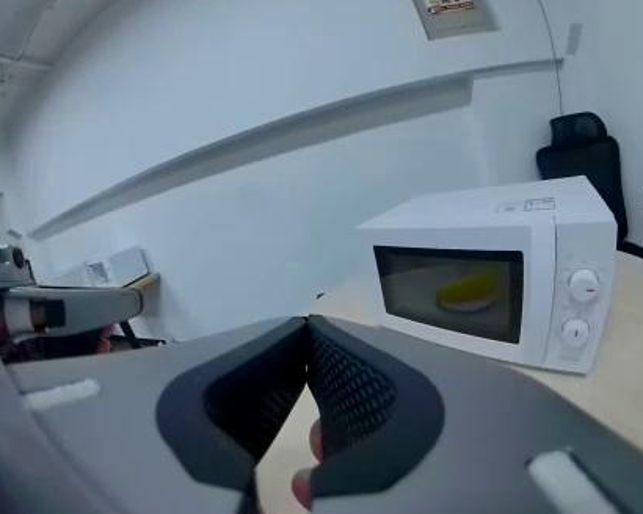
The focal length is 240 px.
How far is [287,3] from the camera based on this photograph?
31.49 inches

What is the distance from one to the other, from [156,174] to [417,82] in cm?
178.7

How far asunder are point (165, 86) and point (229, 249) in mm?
1147

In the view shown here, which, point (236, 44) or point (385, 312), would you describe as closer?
point (385, 312)

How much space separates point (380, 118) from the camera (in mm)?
1111

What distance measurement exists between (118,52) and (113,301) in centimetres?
217.0

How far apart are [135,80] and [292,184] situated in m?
1.351

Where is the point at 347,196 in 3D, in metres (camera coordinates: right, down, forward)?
(0.147, -0.334, 1.285)

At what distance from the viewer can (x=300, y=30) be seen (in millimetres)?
858

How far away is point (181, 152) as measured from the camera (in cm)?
117.9

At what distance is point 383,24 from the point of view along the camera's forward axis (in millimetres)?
799

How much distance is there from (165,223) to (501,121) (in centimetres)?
223.2

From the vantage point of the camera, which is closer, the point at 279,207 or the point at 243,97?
the point at 243,97

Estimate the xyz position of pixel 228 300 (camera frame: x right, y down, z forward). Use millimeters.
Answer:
(-659, 325, 1648)

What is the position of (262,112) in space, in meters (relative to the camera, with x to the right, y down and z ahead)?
(-0.306, -0.739, 1.042)

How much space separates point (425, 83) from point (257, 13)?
101.5cm

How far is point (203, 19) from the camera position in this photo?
86.2cm

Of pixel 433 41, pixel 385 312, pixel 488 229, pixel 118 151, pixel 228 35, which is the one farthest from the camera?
pixel 118 151

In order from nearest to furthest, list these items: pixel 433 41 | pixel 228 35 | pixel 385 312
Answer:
pixel 385 312
pixel 433 41
pixel 228 35

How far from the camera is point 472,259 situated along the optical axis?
32.9 centimetres

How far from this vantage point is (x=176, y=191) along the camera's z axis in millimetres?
1427

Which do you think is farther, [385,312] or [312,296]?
[312,296]

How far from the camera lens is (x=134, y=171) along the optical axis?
50.10 inches
